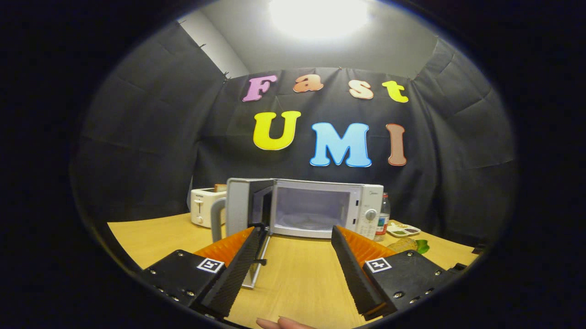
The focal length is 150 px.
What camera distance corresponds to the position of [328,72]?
0.950 meters

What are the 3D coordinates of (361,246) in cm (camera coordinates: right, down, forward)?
(5.3, 7.0, 9.9)

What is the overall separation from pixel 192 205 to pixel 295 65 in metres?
2.673

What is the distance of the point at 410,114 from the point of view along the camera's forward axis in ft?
2.466

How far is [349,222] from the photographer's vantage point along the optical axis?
467 millimetres

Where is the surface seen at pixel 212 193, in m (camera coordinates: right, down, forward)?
(-0.322, 0.101, 0.505)

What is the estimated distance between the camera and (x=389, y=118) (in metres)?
0.778

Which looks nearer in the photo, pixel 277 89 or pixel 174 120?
pixel 174 120

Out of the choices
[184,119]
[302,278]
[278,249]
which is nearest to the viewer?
[302,278]

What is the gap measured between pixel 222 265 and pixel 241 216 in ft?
0.393

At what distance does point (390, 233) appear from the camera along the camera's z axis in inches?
19.22

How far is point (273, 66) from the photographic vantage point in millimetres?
2007

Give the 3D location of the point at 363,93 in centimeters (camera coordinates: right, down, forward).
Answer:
(46.8, -61.9, 84.8)

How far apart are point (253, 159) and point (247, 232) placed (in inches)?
30.89

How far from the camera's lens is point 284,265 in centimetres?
30.5

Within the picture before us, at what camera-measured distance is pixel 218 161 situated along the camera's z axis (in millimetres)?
913

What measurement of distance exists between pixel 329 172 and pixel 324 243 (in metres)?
0.452

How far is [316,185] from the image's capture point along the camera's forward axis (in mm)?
494

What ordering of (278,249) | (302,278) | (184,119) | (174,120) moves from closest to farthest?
(302,278), (278,249), (174,120), (184,119)

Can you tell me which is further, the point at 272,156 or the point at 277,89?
the point at 277,89

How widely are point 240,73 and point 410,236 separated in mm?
3025

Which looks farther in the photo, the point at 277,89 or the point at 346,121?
the point at 277,89

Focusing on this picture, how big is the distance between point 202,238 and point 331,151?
0.762 m
